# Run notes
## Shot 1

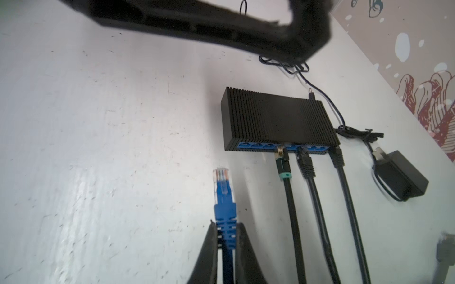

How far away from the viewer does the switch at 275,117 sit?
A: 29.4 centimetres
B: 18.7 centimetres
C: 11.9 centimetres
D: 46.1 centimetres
B

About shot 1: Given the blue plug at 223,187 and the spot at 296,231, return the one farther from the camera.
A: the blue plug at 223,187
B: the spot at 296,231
B

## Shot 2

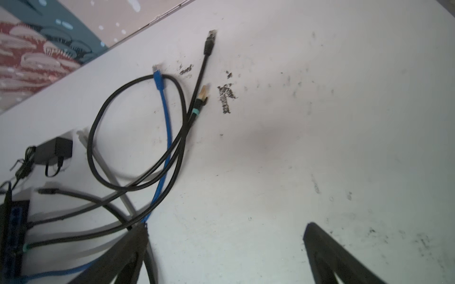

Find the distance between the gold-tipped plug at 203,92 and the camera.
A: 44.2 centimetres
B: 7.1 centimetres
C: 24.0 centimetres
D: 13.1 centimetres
C

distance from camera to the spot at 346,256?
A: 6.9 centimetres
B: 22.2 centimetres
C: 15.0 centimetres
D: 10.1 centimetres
A

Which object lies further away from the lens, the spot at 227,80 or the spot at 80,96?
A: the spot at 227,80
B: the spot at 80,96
B

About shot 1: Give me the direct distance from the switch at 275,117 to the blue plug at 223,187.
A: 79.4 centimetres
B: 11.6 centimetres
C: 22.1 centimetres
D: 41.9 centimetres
B

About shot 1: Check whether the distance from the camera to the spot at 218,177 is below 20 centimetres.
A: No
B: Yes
B

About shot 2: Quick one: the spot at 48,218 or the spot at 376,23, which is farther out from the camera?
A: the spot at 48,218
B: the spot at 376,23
A

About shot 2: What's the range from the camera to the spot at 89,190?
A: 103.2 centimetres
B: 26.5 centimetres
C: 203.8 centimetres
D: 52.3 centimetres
B

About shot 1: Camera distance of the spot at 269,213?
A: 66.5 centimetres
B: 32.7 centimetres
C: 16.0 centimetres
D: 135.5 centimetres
C

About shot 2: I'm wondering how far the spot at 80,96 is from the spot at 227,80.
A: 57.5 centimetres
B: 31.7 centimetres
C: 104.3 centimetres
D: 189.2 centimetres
B

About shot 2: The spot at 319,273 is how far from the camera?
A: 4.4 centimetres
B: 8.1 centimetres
B

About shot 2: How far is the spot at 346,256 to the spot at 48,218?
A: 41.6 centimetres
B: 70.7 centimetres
A

